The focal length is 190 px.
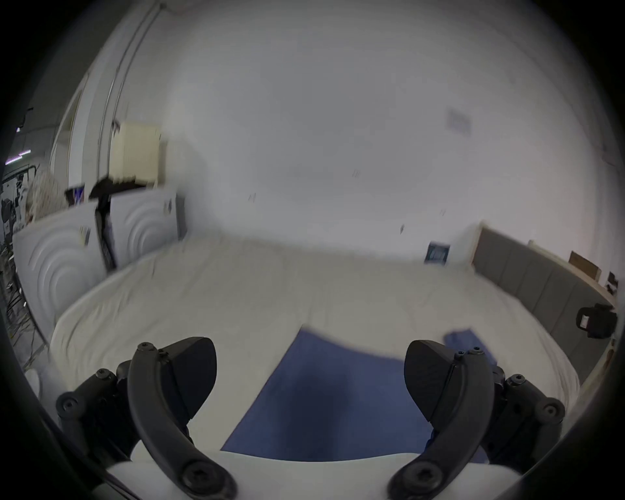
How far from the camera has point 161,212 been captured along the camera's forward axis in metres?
0.967

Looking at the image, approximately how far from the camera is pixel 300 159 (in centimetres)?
102.6

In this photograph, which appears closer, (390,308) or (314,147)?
(390,308)

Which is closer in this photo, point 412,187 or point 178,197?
point 412,187

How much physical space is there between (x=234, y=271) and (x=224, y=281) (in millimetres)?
101

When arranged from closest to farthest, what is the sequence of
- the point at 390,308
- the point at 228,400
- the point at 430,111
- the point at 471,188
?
1. the point at 228,400
2. the point at 390,308
3. the point at 430,111
4. the point at 471,188

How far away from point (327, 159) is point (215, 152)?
0.780 m

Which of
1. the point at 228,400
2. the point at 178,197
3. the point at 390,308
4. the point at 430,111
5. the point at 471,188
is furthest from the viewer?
the point at 178,197

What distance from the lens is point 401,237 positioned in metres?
1.094

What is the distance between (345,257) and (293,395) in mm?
920

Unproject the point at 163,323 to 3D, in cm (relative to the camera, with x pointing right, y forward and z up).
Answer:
(-45.2, 41.4, -22.1)

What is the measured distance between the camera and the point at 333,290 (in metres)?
0.746

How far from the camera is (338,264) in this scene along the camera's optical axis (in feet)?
3.357

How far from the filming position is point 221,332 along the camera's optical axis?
0.450 m

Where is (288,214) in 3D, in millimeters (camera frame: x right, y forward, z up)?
(-152, 1137, 227)

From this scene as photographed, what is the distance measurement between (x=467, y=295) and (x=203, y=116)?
6.661 ft

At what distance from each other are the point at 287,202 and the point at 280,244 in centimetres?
27.8

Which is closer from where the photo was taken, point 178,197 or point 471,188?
point 471,188

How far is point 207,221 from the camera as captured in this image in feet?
4.008

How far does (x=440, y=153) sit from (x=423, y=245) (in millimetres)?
628

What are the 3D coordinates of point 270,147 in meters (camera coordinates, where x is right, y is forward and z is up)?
(-0.260, 1.019, 0.645)

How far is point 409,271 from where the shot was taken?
39.83 inches

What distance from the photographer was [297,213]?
112.8cm
